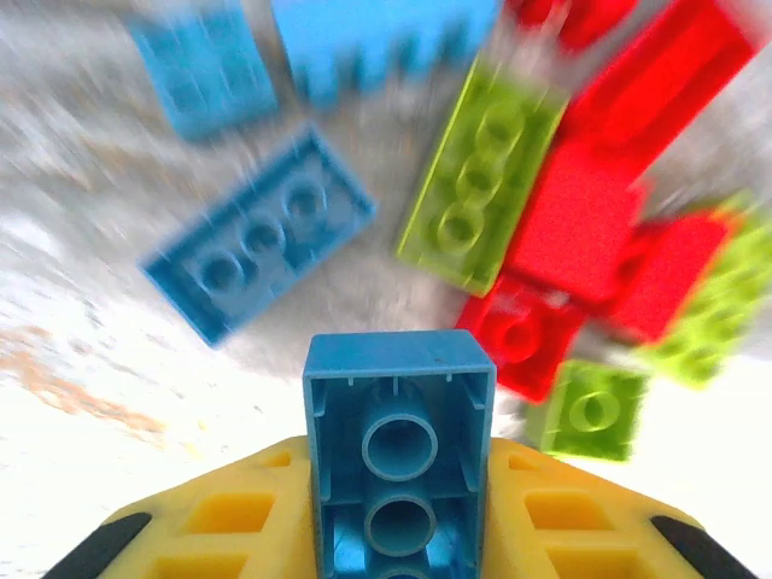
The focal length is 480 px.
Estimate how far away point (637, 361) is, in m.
0.179
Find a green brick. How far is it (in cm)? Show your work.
Location: (483, 174)
Endpoints: (433, 155), (527, 193)
Apparent size = sqrt((527 - 433)**2 + (193 - 155)**2) = 101 px
Actual size ~ 3.1 cm
Depth = focal length * actual size / apparent size = 480 * 3.1 / 101 = 14.7 cm
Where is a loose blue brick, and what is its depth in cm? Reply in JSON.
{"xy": [261, 234], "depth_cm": 13.9}
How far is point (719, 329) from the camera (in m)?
0.162
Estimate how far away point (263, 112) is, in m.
0.145
